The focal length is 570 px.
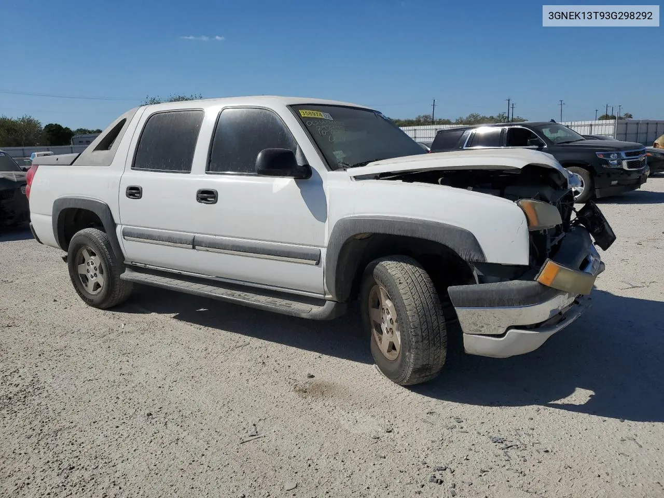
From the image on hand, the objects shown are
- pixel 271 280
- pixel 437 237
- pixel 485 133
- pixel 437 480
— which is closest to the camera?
pixel 437 480

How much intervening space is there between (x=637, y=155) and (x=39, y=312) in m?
10.6

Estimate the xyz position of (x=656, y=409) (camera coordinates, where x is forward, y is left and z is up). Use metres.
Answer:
(3.25, -1.84, -0.91)

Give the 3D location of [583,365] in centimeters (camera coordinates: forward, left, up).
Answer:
(383, -168, -78)

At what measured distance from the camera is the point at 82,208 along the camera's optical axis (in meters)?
5.29

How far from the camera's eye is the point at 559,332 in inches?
174

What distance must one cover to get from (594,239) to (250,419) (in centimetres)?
277

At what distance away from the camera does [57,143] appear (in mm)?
58062

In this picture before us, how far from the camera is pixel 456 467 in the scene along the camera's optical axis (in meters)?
2.78

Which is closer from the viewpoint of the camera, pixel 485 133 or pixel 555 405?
pixel 555 405

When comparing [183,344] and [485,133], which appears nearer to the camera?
[183,344]

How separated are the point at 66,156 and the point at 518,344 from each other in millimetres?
5199

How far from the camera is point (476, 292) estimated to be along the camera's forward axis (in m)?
3.12

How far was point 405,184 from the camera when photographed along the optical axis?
3.46 metres

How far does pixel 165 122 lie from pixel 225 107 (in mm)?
686

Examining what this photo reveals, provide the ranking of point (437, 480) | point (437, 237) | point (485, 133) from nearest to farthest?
point (437, 480) → point (437, 237) → point (485, 133)

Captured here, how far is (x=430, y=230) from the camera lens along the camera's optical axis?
3.26 m

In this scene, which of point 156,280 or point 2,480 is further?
point 156,280

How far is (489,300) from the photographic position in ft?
10.1

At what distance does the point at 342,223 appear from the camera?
3.63 meters

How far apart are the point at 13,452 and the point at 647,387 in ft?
12.0

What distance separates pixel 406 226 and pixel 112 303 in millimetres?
3241

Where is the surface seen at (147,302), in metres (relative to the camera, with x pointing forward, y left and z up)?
(5.69, 1.83, -0.53)
